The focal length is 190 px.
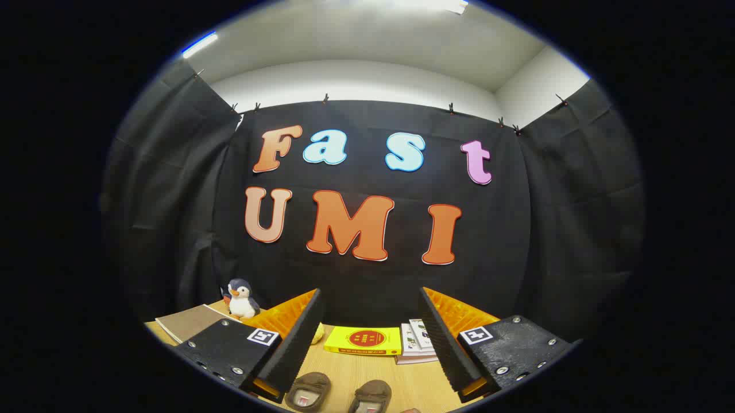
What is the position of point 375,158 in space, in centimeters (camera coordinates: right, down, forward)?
(1.0, -31.8, 90.6)

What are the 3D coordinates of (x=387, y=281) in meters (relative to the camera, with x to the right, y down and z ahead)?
(0.066, 0.350, 0.797)

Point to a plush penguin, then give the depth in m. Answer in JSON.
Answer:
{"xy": [241, 299], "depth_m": 0.545}

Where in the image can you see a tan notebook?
(189,322)

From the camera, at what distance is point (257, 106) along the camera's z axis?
1.082 m

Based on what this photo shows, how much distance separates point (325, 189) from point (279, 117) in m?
0.742

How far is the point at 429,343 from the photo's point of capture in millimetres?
471

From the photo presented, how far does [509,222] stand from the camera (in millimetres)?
860

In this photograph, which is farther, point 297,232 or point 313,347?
point 297,232

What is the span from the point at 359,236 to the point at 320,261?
22.8cm

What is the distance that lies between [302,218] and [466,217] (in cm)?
80.3

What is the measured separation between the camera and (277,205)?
0.877 meters

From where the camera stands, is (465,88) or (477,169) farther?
(465,88)

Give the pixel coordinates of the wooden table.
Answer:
(344, 370)

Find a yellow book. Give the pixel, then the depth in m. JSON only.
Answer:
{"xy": [364, 341], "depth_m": 0.531}

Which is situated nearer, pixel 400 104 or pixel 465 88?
pixel 400 104

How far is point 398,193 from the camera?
2.860 ft

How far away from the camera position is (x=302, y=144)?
0.948 m

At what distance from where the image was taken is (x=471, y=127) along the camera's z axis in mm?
968

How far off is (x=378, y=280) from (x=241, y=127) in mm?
1511

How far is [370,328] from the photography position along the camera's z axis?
24.73 inches
